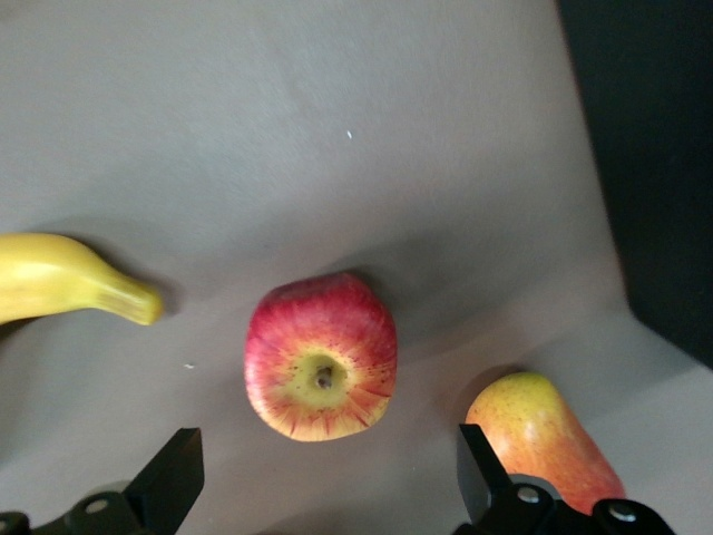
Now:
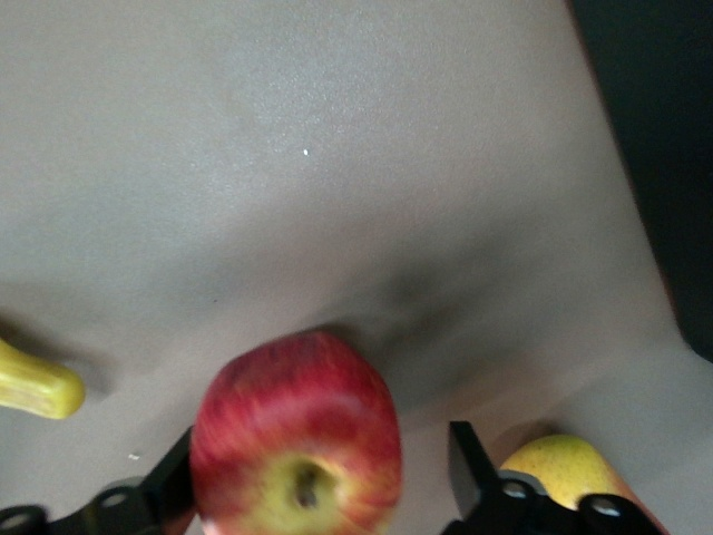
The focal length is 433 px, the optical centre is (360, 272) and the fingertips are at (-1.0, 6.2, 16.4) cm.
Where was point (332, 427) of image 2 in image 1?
[348, 332]
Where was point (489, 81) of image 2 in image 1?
[498, 90]
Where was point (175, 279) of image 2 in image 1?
[236, 226]
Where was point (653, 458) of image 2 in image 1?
[599, 399]
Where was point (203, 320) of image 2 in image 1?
[255, 261]
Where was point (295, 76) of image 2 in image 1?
[347, 73]
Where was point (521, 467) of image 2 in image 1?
[494, 392]
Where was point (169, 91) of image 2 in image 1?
[248, 78]
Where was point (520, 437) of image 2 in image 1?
[496, 375]
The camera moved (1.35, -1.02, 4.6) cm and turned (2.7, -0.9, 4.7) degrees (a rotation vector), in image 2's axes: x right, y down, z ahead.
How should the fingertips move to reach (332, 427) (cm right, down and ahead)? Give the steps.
Same point in image 1: (348, 332)
Lens distortion: small
With the camera's turn undone = (348, 332) rotated by (-2.7, 0.9, -4.7) degrees = (361, 353)
Parallax in y = 353 − 427 = -74 px
Pixels from centre = 353 − 272 = 81 px
Depth = (focal length × move down − pixels from centre × move ahead) ÷ parallax = (433 × (-1.02) − 81 × 4.6) ÷ (-74) = (-441.66 − 372.6) ÷ (-74) = -814.26 ÷ (-74) = 11.0 cm
Right of the camera = (x − centre x) × depth ÷ focal length = (332 − 360) × 11.0 ÷ 433 = -0.7 cm
Down from the camera = (y − centre y) × depth ÷ focal length = (427 − 272) × 11.0 ÷ 433 = 3.9 cm
From the fingertips = (right, down, depth) − fingertips = (-0.7, 3.9, 11.0) − (-1.0, 6.2, 16.4) = (0.3, -2.3, -5.4) cm
Between the fingers? no
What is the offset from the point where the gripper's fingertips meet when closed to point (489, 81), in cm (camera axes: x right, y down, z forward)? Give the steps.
Same point in image 1: (498, 90)
Lens distortion: small
With the camera's turn undone = (498, 90) rotated by (-2.7, 0.9, -4.7) degrees = (488, 102)
Parallax in y = 102 − 81 = 21 px
Pixels from centre = 102 − 272 = -170 px
Depth = (focal length × move down − pixels from centre × move ahead) ÷ parallax = (433 × (-1.02) − (-170) × 4.6) ÷ 21 = (-441.66 − (-782)) ÷ 21 = 340.34 ÷ 21 = 16.2 cm
Right of the camera = (x − centre x) × depth ÷ focal length = (489 − 360) × 16.2 ÷ 433 = 4.8 cm
Down from the camera = (y − centre y) × depth ÷ focal length = (81 − 272) × 16.2 ÷ 433 = -7.1 cm
From the fingertips = (right, down, depth) − fingertips = (4.8, -7.1, 16.2) − (-1.0, 6.2, 16.4) = (5.8, -13.3, -0.2) cm
Between the fingers? no
